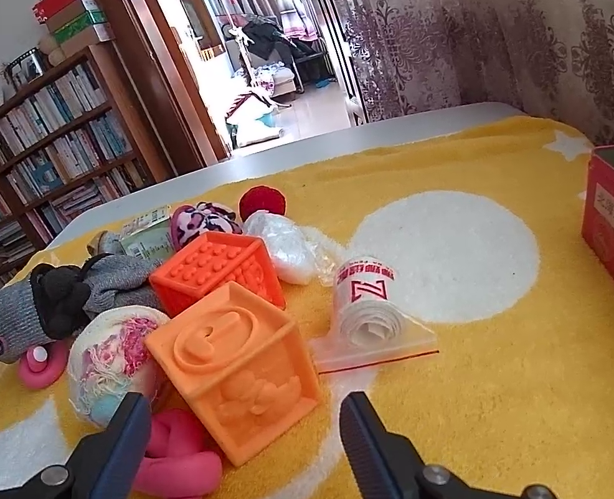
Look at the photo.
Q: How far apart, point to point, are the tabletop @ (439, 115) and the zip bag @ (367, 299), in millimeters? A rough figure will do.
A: 444
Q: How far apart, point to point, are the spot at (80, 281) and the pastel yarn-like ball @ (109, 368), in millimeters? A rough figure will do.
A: 101
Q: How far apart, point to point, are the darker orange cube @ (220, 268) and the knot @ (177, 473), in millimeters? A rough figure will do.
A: 111
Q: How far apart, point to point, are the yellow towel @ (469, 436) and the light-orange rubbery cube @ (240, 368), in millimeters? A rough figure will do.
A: 99
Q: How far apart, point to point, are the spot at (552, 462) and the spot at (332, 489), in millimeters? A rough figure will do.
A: 92
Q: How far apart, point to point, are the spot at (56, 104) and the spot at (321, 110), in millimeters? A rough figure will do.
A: 2541
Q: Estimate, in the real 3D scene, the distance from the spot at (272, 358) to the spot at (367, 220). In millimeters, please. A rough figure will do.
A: 180
